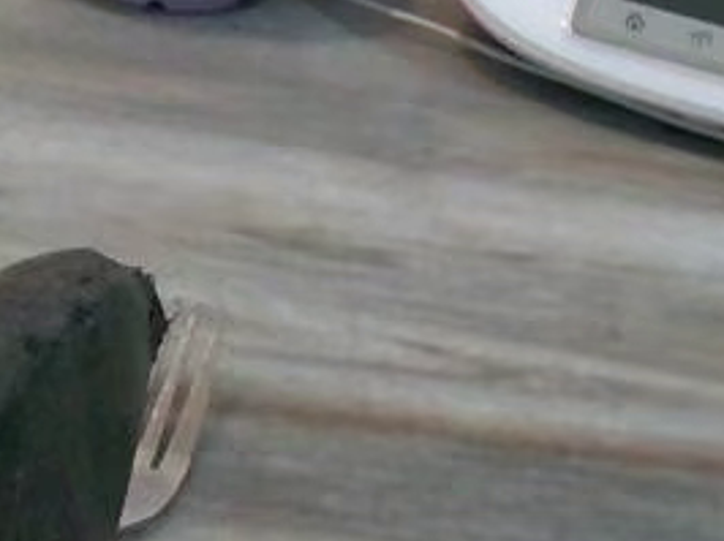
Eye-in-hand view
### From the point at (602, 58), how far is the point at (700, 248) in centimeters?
9 centimeters

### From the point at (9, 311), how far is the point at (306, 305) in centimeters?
20 centimeters

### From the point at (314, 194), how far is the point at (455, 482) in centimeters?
13 centimeters

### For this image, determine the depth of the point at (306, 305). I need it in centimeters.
28 centimeters

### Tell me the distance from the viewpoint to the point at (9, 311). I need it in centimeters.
8 centimeters

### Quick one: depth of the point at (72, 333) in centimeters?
8 centimeters

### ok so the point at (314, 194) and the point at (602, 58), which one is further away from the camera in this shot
the point at (602, 58)

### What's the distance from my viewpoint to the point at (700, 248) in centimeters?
35 centimeters

